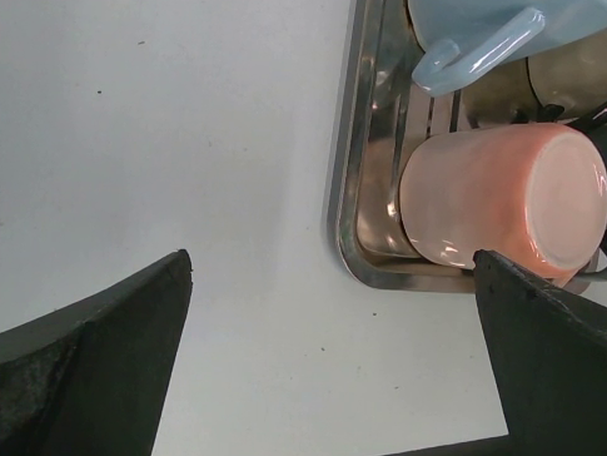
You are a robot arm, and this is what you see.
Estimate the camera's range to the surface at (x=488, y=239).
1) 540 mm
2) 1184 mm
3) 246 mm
3
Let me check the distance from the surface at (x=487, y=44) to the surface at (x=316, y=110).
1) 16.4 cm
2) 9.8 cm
2
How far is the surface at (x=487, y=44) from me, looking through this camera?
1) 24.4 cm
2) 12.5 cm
1
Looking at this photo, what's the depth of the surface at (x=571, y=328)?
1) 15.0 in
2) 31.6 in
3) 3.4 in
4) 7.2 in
3
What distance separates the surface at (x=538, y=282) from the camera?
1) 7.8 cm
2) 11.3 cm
2
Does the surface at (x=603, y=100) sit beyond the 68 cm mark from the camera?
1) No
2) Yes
1
